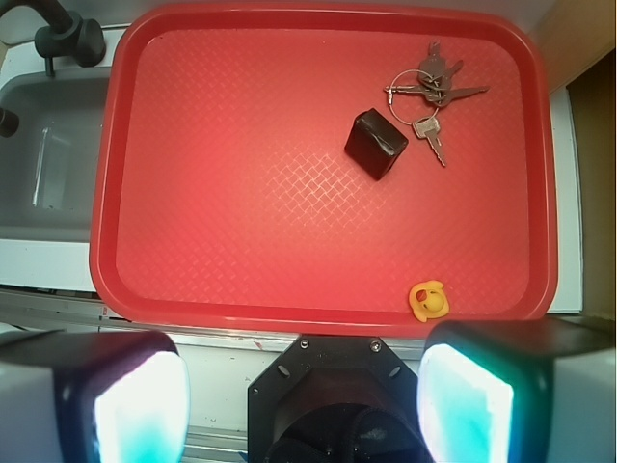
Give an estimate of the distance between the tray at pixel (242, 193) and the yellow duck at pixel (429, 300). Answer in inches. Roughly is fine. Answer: My estimate is 8 inches.
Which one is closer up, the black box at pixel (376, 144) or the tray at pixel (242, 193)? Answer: It's the black box.
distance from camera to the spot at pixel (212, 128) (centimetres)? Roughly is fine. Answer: 31 centimetres or so.
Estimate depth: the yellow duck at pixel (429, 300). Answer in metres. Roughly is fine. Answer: 0.29 metres, roughly.
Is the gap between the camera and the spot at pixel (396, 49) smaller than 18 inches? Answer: Yes.
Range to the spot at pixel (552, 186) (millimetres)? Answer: Somewhere near 293 millimetres.
